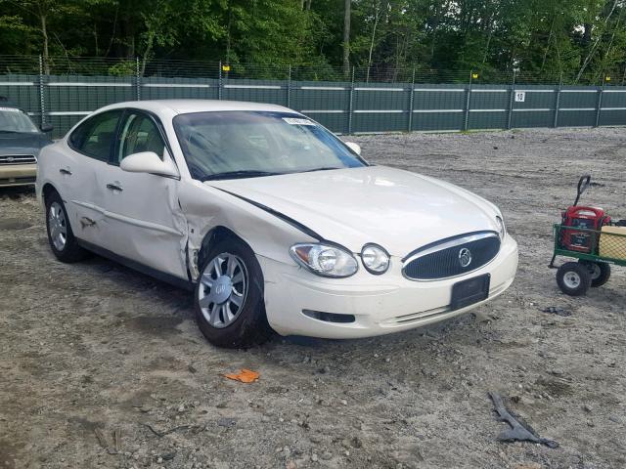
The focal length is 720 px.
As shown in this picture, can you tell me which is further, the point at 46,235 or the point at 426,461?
the point at 46,235

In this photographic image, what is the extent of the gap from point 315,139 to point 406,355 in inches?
82.1

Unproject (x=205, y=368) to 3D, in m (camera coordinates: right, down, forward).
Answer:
(-0.63, 0.79, 4.25)

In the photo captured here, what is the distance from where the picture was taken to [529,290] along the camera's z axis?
6.05 meters

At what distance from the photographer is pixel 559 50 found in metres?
49.4

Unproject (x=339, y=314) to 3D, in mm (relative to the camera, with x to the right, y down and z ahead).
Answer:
(148, 439, 3957)

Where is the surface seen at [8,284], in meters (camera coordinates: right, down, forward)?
(-2.54, 0.42, 5.99)

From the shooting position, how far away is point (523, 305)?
5645 mm

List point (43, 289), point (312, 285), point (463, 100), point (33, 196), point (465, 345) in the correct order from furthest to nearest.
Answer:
point (463, 100) > point (33, 196) > point (43, 289) > point (465, 345) > point (312, 285)

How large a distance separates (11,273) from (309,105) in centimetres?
1950

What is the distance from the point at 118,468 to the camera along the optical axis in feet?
10.3

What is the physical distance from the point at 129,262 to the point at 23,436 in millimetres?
2256

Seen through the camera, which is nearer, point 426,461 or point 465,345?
point 426,461

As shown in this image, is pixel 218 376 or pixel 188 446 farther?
pixel 218 376

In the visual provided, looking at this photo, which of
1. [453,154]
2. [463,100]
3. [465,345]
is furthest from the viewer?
[463,100]

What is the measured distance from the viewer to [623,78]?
4809 cm

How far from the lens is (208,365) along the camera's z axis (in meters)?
4.29

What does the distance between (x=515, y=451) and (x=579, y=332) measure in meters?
1.92

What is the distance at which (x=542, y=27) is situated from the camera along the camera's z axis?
50.4 m

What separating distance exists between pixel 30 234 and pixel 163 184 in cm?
376

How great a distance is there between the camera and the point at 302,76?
91.0 feet

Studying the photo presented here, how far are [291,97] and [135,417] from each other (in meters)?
21.7

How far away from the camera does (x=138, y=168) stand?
4.85 metres
